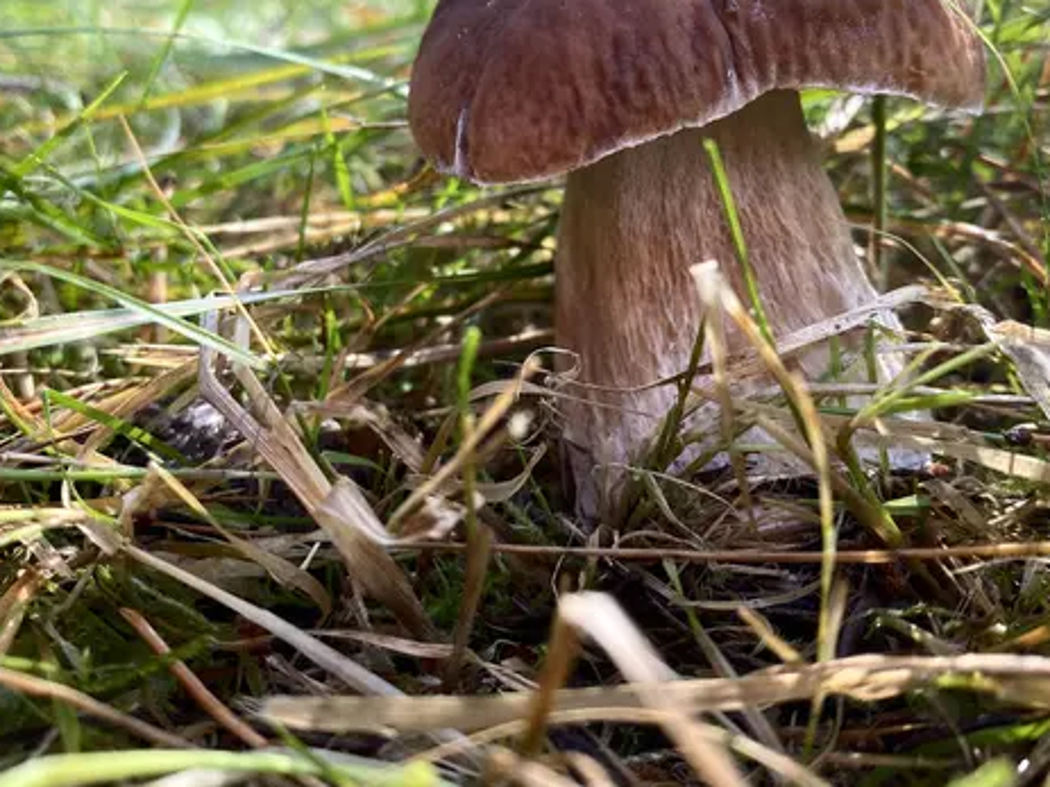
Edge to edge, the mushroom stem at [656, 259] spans 6.5 centimeters.
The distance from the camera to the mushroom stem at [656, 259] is 29.6 centimeters.
